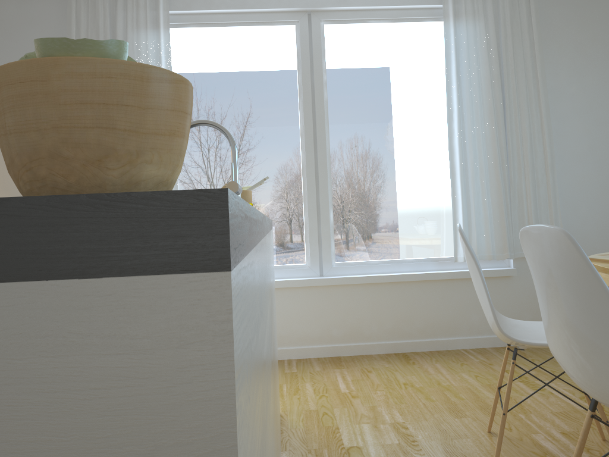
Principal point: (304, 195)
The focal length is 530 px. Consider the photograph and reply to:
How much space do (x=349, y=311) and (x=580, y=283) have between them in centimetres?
255

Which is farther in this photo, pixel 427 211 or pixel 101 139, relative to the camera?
pixel 427 211

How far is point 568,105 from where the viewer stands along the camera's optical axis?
3.83m

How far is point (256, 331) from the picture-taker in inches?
18.9

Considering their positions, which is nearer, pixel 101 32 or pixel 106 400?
pixel 106 400

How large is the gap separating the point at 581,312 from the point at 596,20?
3413 millimetres

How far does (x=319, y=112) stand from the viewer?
3790 millimetres

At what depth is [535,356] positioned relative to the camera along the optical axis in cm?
342

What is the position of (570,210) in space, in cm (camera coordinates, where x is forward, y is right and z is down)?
(379, 191, 11)

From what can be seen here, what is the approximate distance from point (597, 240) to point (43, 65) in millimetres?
4079

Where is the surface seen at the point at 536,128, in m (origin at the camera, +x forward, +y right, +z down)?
(3.74, 1.65, -0.47)

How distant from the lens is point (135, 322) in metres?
0.25

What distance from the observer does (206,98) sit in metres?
3.78

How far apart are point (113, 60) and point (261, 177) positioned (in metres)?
3.29

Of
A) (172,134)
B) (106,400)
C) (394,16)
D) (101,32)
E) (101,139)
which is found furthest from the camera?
(394,16)

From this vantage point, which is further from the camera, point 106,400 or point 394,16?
point 394,16

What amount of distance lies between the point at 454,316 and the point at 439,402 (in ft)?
3.72

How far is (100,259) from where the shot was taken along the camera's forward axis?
247 millimetres

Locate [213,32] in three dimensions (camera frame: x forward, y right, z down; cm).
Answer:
(382, -66, -118)

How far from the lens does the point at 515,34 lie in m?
3.77

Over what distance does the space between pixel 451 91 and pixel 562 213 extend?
3.88 feet

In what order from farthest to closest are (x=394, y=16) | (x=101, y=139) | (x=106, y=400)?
(x=394, y=16), (x=101, y=139), (x=106, y=400)

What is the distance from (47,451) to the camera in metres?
0.24
